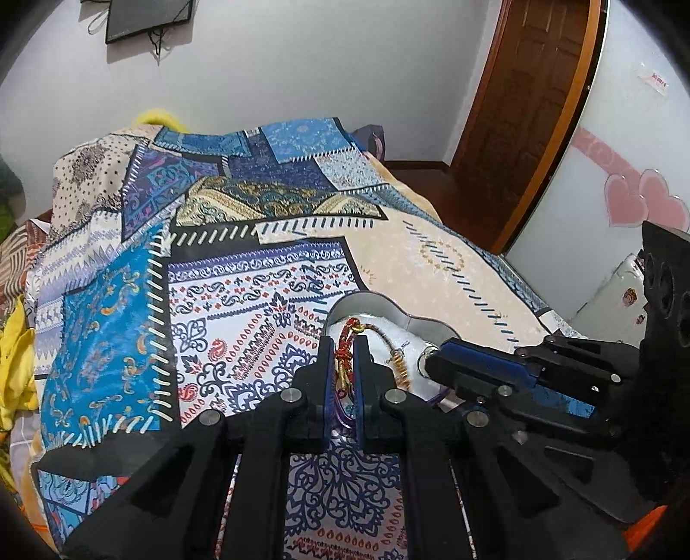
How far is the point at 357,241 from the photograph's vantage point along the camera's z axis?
0.268 m

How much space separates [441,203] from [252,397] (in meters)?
1.746

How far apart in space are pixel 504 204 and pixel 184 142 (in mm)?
1874

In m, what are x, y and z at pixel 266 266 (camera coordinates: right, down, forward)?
(-0.067, -0.010, 0.219)

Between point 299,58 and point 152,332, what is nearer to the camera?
point 152,332

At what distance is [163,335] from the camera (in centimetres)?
15.9

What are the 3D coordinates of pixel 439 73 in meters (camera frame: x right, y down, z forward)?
(0.627, -1.372, 1.300)

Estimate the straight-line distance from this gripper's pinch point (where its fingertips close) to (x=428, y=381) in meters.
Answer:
0.067

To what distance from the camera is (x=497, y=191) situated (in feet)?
5.266

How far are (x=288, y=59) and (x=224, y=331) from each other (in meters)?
1.331

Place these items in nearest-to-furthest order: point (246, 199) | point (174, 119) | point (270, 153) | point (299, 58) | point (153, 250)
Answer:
point (153, 250)
point (246, 199)
point (270, 153)
point (174, 119)
point (299, 58)

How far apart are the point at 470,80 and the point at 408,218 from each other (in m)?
1.963

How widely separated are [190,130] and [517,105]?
6.380ft

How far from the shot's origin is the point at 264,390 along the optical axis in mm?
160

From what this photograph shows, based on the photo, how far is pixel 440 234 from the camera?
1.043 ft

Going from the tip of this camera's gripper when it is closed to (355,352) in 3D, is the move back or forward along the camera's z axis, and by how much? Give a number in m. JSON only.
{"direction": "back", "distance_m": 0.024}

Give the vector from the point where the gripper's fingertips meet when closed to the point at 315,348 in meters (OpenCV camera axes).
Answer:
(-0.022, 0.017, 0.059)

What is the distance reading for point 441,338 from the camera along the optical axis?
0.178 m

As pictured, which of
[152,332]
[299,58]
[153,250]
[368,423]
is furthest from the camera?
[299,58]

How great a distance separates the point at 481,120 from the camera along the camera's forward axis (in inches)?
59.33

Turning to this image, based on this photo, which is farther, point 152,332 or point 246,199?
point 246,199

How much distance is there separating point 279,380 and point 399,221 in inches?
9.29

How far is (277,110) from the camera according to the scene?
1.123 meters

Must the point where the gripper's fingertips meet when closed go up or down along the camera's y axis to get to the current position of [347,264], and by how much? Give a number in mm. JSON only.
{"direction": "up", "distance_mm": 48}

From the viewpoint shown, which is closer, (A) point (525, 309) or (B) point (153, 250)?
(B) point (153, 250)

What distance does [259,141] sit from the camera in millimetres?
583

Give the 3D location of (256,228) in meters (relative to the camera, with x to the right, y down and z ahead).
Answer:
(-0.083, -0.047, 0.236)
